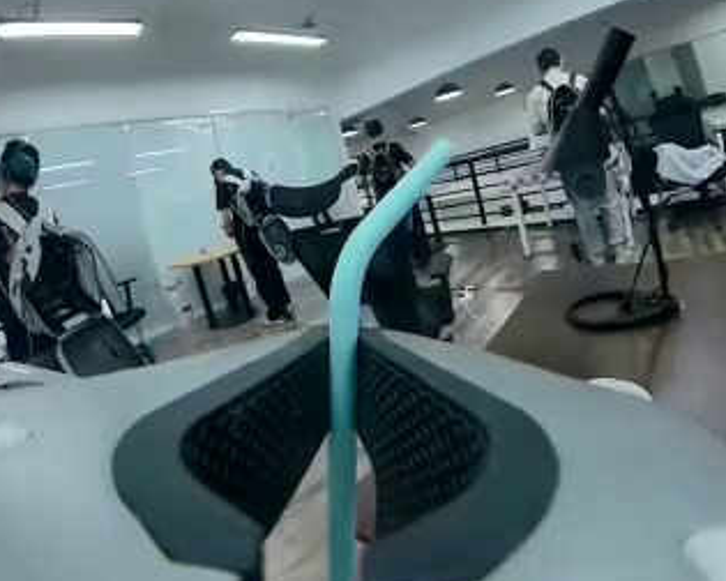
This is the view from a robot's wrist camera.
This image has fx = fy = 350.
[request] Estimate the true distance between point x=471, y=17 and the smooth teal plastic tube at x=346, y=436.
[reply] My estimate is 4.57m.
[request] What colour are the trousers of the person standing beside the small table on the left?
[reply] They are black.
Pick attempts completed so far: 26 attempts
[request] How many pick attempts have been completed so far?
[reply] 26 attempts have been completed.
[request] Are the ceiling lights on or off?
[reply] The ceiling lights are on.
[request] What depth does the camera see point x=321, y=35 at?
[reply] Its depth is about 3.34m.
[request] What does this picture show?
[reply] It shows a bright indoor workspace seen from a gripper, with a bent tube in front and several people wearing backpack-like gear in the background.
